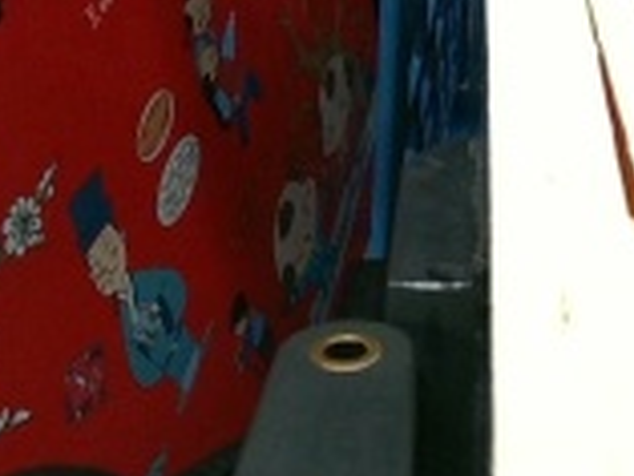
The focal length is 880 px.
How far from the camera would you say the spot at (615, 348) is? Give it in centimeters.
roughly 6.5 cm

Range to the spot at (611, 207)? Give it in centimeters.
roughly 7.5 cm

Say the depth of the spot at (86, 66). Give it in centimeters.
roughly 12.4 cm

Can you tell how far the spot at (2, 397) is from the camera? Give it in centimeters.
roughly 11.5 cm

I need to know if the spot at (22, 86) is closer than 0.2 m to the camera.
yes

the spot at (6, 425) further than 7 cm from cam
yes

